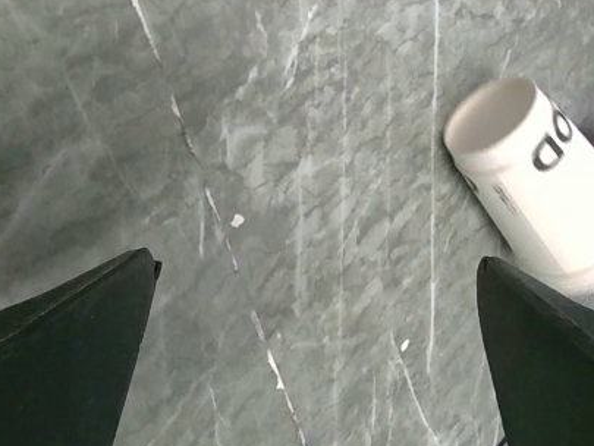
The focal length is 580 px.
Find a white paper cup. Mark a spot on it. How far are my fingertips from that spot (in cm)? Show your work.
Where the fingertips would meet: at (312, 267), depth ≈ 14.9 cm
White paper cup: at (569, 217), depth ≈ 33.3 cm
Ahead = object depth - fingertip depth = 33.3 - 14.9 = 18.4 cm
Right of the fingertips ≈ 14.2 cm
Down from the fingertips ≈ -0.7 cm
Distance = √(ahead² + right² + down²) = √(18.4² + 14.2² + (-0.7)²) = 23.3 cm
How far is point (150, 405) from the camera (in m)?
0.233
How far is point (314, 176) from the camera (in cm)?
28.5
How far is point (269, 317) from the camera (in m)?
0.272
